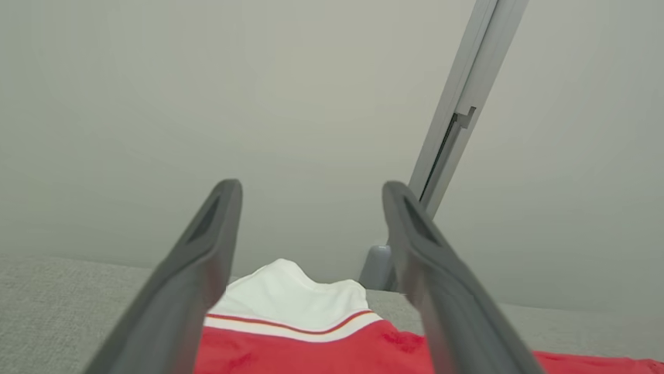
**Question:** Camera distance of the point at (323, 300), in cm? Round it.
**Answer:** Its depth is about 34 cm.

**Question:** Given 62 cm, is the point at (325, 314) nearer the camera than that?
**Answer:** Yes.

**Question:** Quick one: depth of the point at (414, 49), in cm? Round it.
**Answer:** About 52 cm from the camera.

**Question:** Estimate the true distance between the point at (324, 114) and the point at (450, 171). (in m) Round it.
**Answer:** About 0.23 m apart.

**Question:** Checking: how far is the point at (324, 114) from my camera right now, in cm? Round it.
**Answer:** It's roughly 55 cm from the lens.

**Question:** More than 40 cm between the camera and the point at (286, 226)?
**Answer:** Yes.

